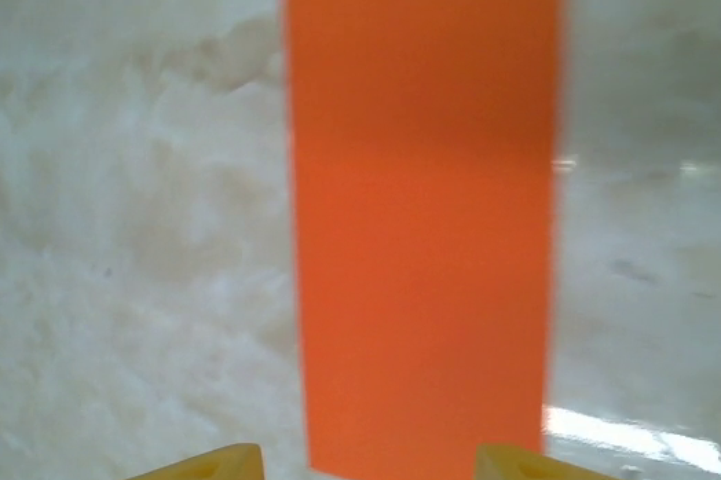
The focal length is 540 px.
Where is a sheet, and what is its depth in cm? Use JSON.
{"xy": [421, 217], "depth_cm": 19.4}
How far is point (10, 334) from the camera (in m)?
0.30
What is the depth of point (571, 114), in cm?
16.9
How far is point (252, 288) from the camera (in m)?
0.23
